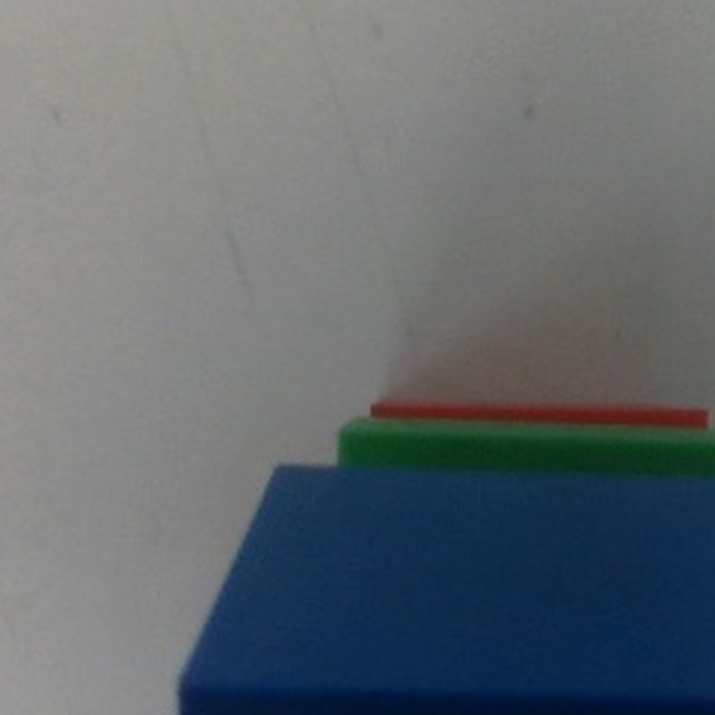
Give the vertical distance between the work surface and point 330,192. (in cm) About 0.0 cm.
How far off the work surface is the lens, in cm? About 23.9 cm.
